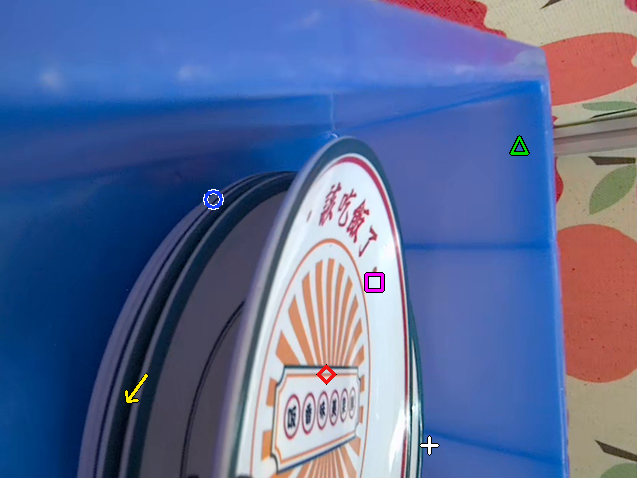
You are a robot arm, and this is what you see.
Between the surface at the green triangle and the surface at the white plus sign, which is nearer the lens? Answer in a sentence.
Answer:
Of the surface at the white plus sign and the surface at the green triangle, the shallower in depth is the surface at the green triangle.
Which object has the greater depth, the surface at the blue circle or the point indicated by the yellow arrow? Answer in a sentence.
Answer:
Measured from the camera, the farther of the surface at the blue circle and the point indicated by the yellow arrow is the surface at the blue circle.
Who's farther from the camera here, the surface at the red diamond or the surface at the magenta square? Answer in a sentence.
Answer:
Checking the surface at the red diamond against the surface at the magenta square, the farther from the camera turns out to be the surface at the magenta square.
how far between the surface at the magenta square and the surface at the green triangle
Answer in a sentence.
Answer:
Going straight from the surface at the magenta square to the surface at the green triangle covers 8.2 cm.
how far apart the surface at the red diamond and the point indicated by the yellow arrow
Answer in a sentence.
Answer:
The real-world distance between the surface at the red diamond and the point indicated by the yellow arrow is approximately 9.2 cm.
